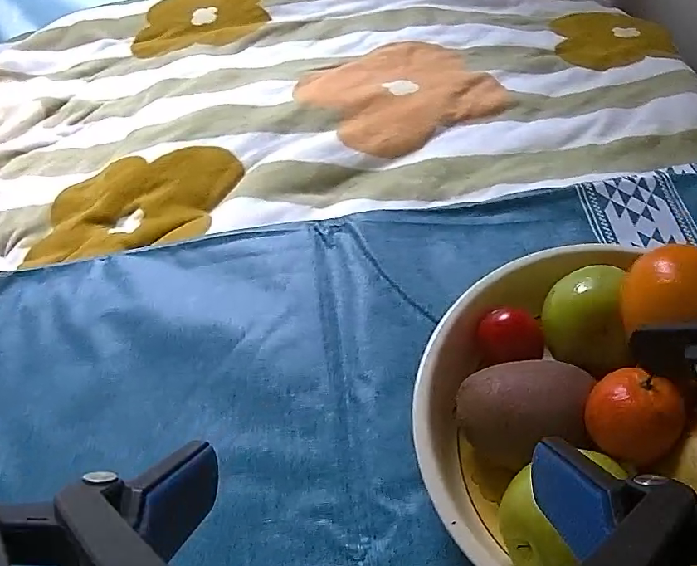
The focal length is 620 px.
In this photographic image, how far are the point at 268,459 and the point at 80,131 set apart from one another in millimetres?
767

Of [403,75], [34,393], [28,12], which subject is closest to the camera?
[34,393]

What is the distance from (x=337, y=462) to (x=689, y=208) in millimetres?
277

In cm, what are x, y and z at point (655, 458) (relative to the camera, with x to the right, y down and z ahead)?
(11.5, 6.5, 20.6)

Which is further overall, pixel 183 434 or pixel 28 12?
pixel 28 12

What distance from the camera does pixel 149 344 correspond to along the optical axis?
32.3cm

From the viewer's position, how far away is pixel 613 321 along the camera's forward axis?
0.821 ft

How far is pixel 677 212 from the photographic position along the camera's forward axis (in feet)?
1.174

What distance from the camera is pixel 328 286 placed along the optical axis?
0.342 meters

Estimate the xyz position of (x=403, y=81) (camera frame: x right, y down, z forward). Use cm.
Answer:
(7.6, -28.5, 84.4)

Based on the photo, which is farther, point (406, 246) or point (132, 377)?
point (406, 246)

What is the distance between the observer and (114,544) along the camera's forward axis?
0.261 feet

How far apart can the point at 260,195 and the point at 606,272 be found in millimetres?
497

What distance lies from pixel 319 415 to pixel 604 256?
0.164m

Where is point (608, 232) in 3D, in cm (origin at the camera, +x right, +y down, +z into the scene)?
(15.9, -3.2, 35.7)

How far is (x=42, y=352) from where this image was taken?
326 millimetres

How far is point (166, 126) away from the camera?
2.639 feet

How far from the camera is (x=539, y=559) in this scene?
19.5 cm

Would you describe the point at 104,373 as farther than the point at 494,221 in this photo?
No

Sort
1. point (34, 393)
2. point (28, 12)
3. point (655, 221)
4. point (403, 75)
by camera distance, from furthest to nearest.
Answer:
point (28, 12) → point (403, 75) → point (655, 221) → point (34, 393)

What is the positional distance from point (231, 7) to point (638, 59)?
2.344 ft

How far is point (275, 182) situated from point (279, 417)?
468mm

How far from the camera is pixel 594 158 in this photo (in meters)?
0.703
